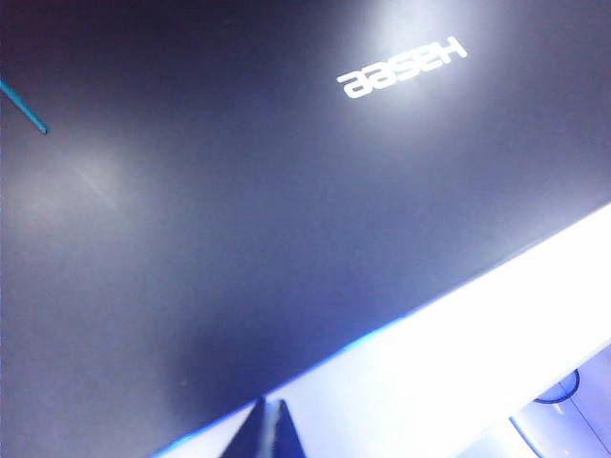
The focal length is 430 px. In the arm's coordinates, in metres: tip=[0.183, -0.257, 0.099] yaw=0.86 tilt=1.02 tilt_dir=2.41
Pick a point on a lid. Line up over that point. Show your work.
Lid: at (240, 191)
Where the gripper would land: (271, 407)
Error right in the picture ≈ -0.014 m
Error up in the picture ≈ 0.061 m
Picture right, in the arm's axes = (cos(yaw), sin(yaw)) = (cos(0.86), sin(0.86)) = (0.652, 0.758)
Picture up, in the arm's axes = (-sin(yaw), cos(yaw)) = (-0.758, 0.652)
Move = error right × picture right + error up × picture up = -0.014 × (0.652, 0.758) + 0.061 × (-0.758, 0.652) = (-0.055, 0.029) m
Target = tip + move = (0.183, -0.257) + (-0.055, 0.029) = (0.128, -0.228) m
Length of the move = √((-0.055)² + 0.029²) = 0.062 m
Lined up to begin with (within 0.02 m)? 0.062 ≥ 0.02, so no
